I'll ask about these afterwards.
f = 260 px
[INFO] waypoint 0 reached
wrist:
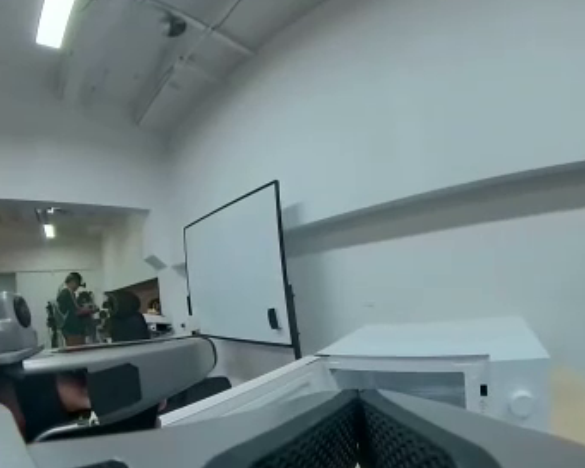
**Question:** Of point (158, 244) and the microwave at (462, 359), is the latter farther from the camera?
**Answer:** nope

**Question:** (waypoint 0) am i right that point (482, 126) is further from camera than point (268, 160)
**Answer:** nope

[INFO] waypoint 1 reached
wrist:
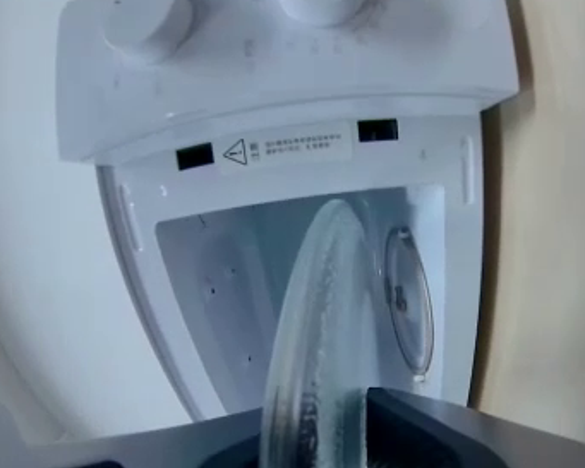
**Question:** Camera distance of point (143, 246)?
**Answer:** 16.5 centimetres

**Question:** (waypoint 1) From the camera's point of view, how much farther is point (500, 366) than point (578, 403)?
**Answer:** 7.6 centimetres

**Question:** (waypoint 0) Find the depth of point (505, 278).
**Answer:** 82.5 centimetres

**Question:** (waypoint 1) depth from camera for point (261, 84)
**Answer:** 10.9 centimetres

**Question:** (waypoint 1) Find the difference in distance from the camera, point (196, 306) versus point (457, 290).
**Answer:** 4.2 centimetres

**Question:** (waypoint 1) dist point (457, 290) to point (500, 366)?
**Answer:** 7.6 centimetres

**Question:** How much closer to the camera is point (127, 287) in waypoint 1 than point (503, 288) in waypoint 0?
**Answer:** 65.5 centimetres

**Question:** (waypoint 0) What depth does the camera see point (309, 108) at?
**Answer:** 153.9 centimetres

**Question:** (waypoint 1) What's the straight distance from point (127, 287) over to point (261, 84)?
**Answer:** 15.0 centimetres

